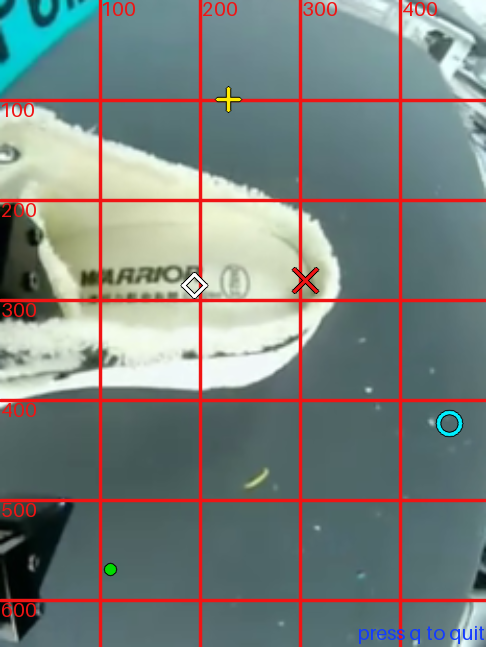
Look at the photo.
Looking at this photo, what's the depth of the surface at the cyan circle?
0.185 m
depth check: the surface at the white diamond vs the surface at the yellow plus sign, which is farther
the surface at the yellow plus sign
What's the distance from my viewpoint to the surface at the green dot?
0.130 m
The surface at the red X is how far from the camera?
0.150 m
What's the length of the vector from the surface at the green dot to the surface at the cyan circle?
0.190 m
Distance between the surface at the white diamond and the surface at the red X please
0.044 m
